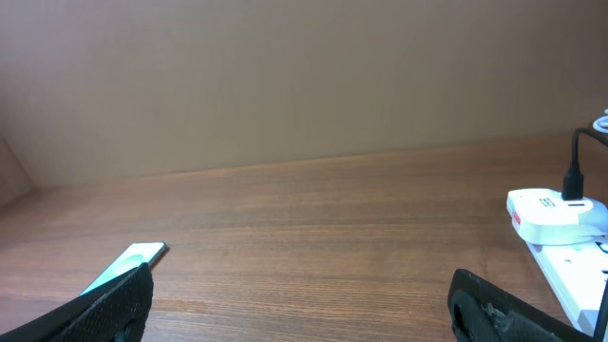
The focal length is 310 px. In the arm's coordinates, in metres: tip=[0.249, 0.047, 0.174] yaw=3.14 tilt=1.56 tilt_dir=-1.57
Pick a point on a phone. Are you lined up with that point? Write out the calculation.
Phone: pixel (140, 253)
Spot straight below the gripper: below the picture
Offset right in the picture ≈ -0.285 m
Offset up in the picture ≈ 0.291 m
Picture right, in the arm's axes = (cos(yaw), sin(yaw)) = (cos(3.14), sin(3.14)) = (-1.000, 0.002)
Picture up, in the arm's axes = (-sin(yaw), cos(yaw)) = (-0.002, -1.000)
Move = offset right × picture right + offset up × picture up = -0.285 × (-1.000, 0.002) + 0.291 × (-0.002, -1.000) = (0.284, -0.292) m
New position = tip + move = (0.249, 0.047) + (0.284, -0.292) = (0.533, -0.245) m
Length of the move = √(0.284² + (-0.292)²) = 0.407 m
Lined up (within 0.02 m)? 0.407 ≥ 0.02, so no
